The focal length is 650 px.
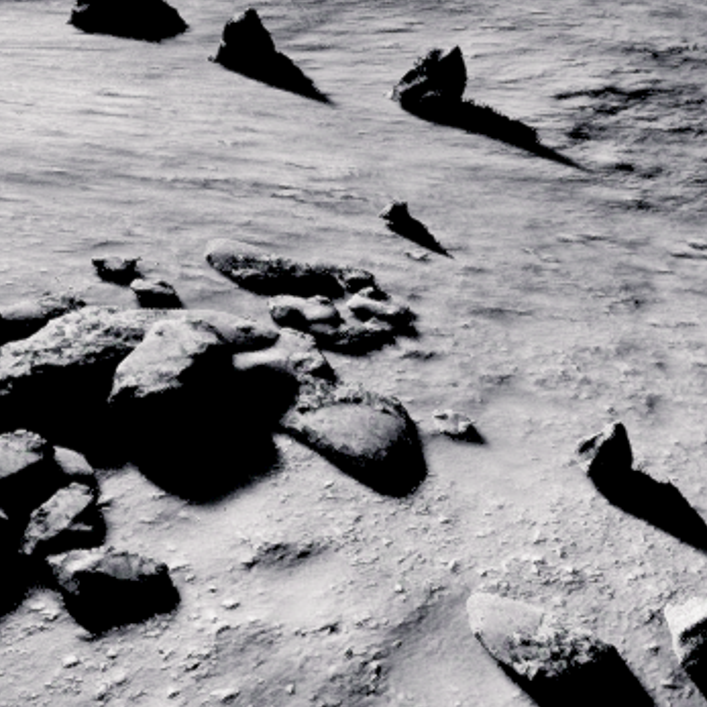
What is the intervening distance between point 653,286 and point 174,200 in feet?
31.9

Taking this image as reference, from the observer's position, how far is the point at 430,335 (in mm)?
9484

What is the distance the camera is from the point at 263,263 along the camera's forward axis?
10237 mm

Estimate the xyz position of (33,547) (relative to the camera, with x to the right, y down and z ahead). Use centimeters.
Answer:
(-212, 133, 475)

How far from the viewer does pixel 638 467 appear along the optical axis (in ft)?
23.1

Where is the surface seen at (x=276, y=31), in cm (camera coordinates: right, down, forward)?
(-369, -1661, 3605)

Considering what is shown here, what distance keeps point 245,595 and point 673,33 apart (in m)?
47.0

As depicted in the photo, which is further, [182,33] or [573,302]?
[182,33]

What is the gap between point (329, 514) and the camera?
221 inches

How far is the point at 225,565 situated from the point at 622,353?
7409 millimetres

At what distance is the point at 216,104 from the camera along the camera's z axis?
22.2m

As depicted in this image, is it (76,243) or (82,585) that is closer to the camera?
(82,585)

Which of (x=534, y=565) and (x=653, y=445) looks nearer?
(x=534, y=565)

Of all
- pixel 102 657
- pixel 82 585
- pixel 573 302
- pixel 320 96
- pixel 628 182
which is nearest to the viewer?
pixel 102 657

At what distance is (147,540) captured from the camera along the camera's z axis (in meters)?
5.08

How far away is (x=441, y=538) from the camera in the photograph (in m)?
5.50

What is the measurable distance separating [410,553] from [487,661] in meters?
1.15

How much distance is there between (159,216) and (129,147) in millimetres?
4803

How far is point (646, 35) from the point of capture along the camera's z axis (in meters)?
38.9

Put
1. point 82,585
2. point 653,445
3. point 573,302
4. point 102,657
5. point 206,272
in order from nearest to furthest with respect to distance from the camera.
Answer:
point 102,657
point 82,585
point 653,445
point 206,272
point 573,302

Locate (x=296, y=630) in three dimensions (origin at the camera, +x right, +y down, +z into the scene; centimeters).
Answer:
(-37, 189, 444)

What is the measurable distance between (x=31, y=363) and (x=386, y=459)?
10.9ft

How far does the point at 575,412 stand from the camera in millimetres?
8028
